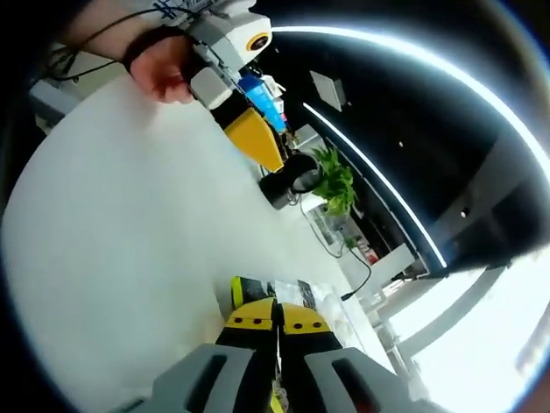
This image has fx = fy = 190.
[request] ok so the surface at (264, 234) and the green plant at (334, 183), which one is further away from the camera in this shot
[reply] The green plant at (334, 183)
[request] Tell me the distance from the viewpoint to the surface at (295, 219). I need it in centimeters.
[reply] Around 56.3 centimeters
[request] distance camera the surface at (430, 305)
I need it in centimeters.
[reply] Around 194.3 centimeters
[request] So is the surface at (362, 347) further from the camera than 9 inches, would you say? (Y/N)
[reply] Y
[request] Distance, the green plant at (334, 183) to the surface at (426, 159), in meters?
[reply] Around 2.484 meters
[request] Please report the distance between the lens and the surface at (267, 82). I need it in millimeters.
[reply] Around 493 millimeters
